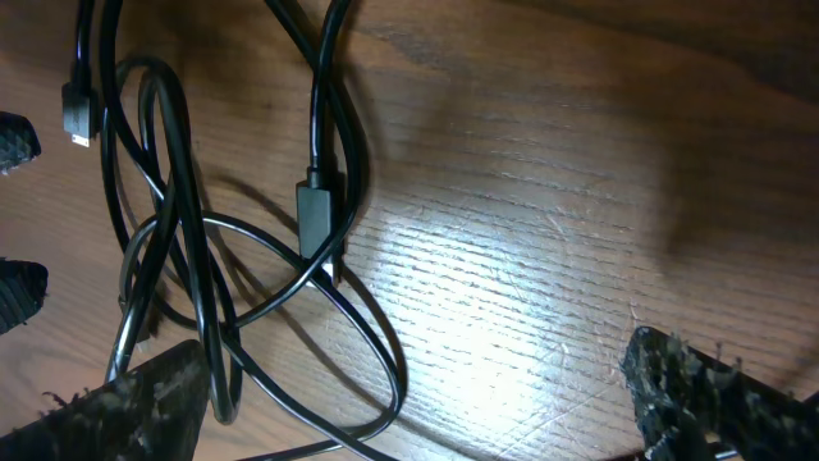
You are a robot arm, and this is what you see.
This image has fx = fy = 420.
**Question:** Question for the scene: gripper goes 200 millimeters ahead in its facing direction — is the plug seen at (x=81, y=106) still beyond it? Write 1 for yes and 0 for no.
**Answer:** 0

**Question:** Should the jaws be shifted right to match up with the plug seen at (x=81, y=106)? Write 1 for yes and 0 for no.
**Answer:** 0

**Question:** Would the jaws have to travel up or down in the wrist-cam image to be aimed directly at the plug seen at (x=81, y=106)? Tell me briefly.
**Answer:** Up from the camera's view.

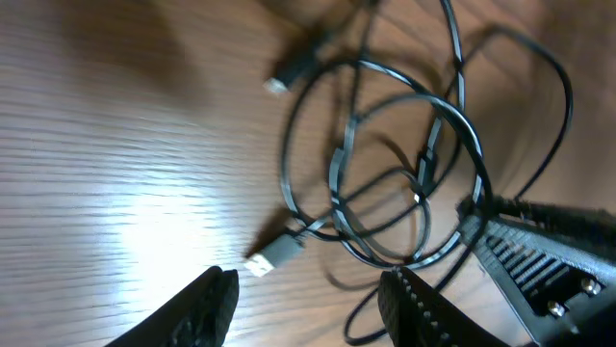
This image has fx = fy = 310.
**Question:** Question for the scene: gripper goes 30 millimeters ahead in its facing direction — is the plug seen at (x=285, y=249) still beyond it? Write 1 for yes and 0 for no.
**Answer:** 1

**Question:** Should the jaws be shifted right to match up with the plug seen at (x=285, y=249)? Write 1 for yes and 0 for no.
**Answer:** 0

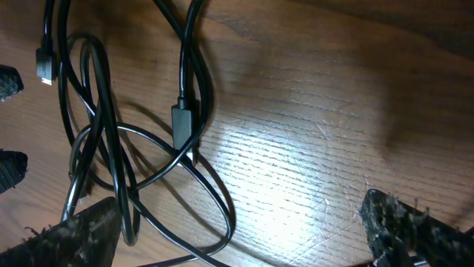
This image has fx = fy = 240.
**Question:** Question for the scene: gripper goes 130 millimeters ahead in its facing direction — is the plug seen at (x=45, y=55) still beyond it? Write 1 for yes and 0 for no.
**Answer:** 0

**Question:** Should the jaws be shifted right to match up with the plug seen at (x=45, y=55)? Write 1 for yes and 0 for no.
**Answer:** 0

